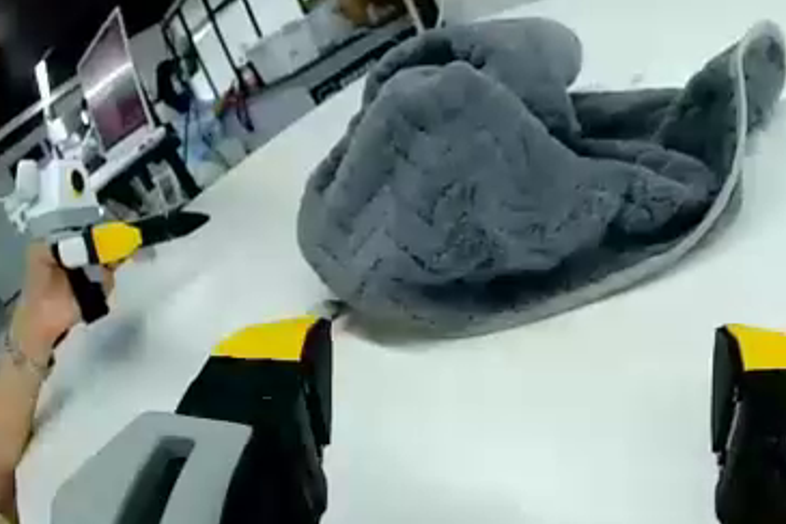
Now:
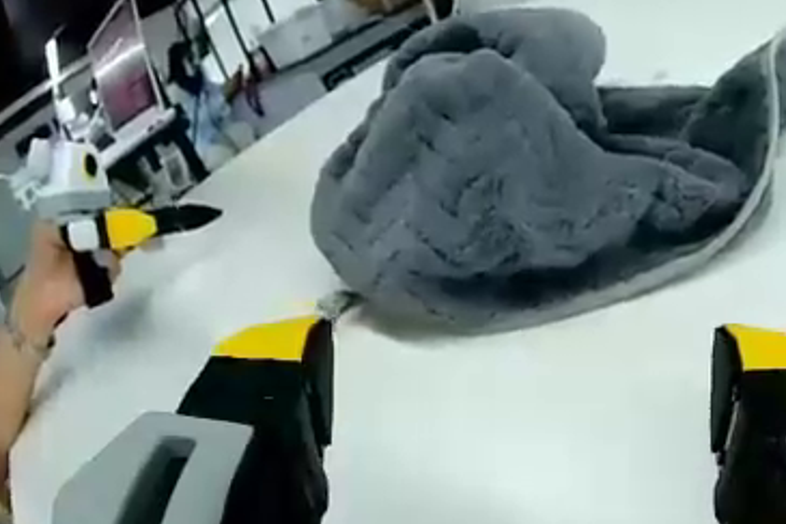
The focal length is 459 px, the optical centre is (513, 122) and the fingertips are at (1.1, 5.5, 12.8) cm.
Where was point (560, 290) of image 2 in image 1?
[536, 292]
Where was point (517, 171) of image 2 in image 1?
[490, 179]
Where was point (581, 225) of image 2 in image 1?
[552, 229]
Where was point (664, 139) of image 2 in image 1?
[636, 142]
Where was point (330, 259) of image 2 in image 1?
[317, 270]
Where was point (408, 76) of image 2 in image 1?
[385, 90]
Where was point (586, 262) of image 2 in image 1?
[560, 264]
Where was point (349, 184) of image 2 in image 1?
[332, 197]
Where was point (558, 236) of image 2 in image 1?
[531, 240]
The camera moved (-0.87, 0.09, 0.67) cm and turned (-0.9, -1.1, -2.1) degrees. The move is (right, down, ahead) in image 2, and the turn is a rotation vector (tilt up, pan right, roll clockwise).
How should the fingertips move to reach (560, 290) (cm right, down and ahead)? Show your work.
Same point in image 1: (536, 292)
Lens distortion: too large to triangulate
Estimated depth ≈ 17.9 cm
Right of the camera ≈ 2.0 cm
Down from the camera ≈ 6.9 cm
From the fingertips = (right, down, depth) - fingertips = (2.0, 6.9, 17.9) - (1.1, 5.5, 12.8) = (0.9, 1.4, 5.1) cm
Between the fingers? no
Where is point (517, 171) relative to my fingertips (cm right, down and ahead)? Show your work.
Same point in image 1: (490, 179)
Lens distortion: small
Corrected for the turn = (490, 179) rotated by (0.9, 1.1, 2.1) degrees = (497, 171)
Parallax in x = 497 - 517 = -20 px
Pixels from centre = 497 - 513 = -16 px
Depth = (focal length × move right - pixels from centre × move ahead) / parallax = (459 × (-0.87) - (-16) × 0.67) / (-20) = (-399.33 - (-10.72)) / (-20) = -388.61 / (-20) = 19.4 cm
Right of the camera = (x - centre x) × depth / focal length = (517 - 513) × 19.4 / 459 = 0.2 cm
Down from the camera = (y - centre y) × depth / focal length = (171 - 122) × 19.4 / 459 = 2.1 cm
From the fingertips = (right, down, depth) - fingertips = (0.2, 2.1, 19.4) - (1.1, 5.5, 12.8) = (-0.9, -3.4, 6.6) cm
Between the fingers? no
